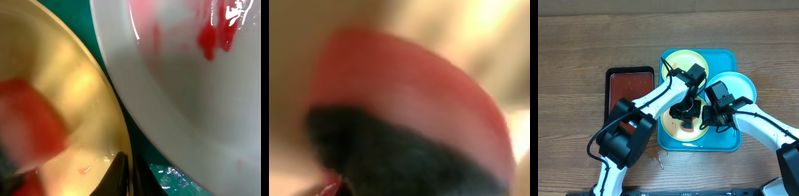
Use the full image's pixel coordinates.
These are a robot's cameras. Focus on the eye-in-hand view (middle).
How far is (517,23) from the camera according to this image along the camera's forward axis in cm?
8.0

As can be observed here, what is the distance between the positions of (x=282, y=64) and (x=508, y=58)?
0.063 meters

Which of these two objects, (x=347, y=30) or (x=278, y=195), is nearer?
(x=347, y=30)

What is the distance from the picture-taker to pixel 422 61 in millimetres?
80

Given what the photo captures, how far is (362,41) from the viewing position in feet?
0.243

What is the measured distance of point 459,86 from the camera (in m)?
0.086

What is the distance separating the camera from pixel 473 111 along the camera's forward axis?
90mm

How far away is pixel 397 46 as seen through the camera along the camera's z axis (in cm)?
7.7

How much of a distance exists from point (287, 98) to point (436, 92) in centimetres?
4.1

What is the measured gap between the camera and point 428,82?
8.2 cm

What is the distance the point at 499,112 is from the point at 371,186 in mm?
50

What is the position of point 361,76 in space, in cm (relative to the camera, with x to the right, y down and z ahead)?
(-1.0, -0.6, 7.6)

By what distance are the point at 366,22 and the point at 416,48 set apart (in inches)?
0.64

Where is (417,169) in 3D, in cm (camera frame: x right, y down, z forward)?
(0.4, 1.8, 7.5)

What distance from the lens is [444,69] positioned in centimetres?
8.4

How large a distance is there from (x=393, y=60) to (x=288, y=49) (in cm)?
2.7

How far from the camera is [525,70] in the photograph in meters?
0.091

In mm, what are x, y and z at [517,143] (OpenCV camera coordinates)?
(44, 17, 113)

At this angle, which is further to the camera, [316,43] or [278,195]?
[278,195]

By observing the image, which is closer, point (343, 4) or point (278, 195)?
point (343, 4)

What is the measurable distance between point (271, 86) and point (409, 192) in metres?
0.045
